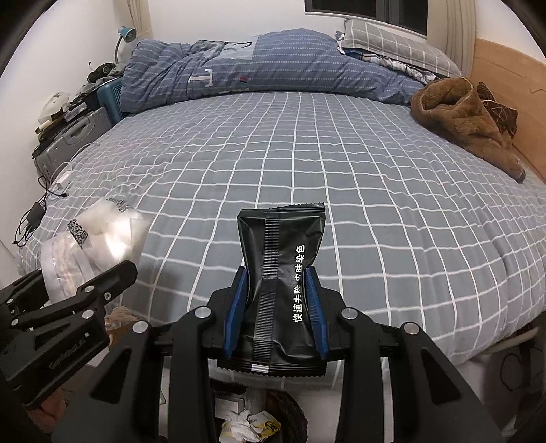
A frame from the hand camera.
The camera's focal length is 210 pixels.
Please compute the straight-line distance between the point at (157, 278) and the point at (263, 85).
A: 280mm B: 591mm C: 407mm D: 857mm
D
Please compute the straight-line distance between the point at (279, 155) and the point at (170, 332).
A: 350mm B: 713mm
A
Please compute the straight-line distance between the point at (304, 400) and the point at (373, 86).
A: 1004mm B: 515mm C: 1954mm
A
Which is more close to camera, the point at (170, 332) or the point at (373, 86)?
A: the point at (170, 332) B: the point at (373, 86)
A
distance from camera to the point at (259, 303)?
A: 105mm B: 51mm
A
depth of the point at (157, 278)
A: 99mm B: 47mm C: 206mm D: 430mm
C
